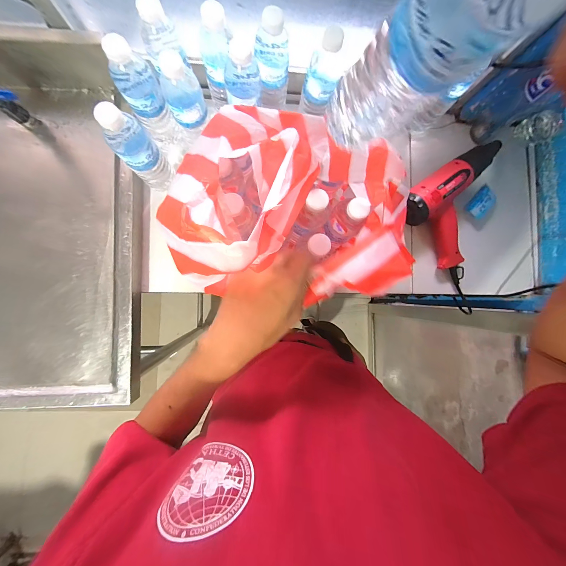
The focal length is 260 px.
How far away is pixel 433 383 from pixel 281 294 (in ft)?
5.745

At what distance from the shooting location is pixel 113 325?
1.635 ft

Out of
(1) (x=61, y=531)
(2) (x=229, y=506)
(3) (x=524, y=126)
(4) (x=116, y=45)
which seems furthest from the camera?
(3) (x=524, y=126)

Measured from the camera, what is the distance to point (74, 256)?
1.633 ft

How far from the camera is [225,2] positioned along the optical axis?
0.397m

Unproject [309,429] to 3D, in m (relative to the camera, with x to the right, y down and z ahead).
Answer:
(0.028, 0.153, 0.273)

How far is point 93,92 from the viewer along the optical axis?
516mm

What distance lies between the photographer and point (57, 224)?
0.506 m

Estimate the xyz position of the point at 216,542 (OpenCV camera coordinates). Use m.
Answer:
(-0.046, 0.179, 0.180)

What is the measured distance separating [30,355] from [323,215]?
0.603 meters

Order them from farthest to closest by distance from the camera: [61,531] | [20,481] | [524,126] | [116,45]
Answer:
[20,481], [524,126], [116,45], [61,531]

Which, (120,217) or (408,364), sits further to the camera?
(408,364)

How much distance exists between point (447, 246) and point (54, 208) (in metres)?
0.813

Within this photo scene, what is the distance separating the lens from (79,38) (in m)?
0.454

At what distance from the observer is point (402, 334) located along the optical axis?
5.143 feet

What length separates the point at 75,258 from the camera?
1.633 feet

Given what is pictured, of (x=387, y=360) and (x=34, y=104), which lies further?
(x=387, y=360)

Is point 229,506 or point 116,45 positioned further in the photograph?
point 116,45

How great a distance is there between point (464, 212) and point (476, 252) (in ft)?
0.346

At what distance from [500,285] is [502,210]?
0.176 metres

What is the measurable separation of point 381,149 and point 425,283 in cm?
36.3

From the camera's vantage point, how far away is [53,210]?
0.511 m

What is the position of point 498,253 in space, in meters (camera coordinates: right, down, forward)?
(0.520, -0.071, 0.630)
